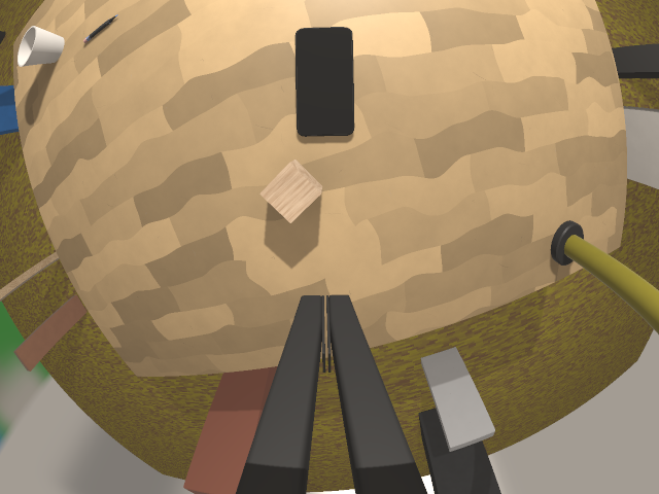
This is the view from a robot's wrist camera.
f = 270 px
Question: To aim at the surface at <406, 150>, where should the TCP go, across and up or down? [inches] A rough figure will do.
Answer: right: 4 and up: 2

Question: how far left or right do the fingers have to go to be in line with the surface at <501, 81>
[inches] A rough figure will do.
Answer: right: 11

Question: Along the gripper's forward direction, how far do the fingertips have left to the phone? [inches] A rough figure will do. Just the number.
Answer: 10

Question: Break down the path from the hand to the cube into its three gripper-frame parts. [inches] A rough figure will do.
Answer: left: 1, up: 0 and forward: 8

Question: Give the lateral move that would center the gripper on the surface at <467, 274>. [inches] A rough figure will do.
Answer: right: 10

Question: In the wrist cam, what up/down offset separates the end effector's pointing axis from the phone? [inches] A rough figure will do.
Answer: up: 6

